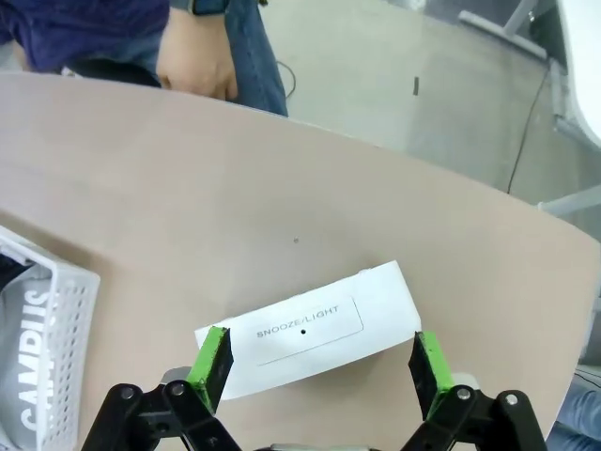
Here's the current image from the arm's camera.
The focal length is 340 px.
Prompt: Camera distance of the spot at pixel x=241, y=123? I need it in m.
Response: The spot at pixel x=241, y=123 sits about 0.277 m away.

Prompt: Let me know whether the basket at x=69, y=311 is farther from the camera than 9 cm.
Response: yes

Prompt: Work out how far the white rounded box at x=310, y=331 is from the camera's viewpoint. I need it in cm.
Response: Looks like 18.4 cm.

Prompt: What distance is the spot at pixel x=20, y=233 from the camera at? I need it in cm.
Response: I'd estimate 27.5 cm.

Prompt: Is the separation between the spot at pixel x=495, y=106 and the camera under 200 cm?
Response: yes

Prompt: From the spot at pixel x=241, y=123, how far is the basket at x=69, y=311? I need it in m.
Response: Approximately 0.212 m.

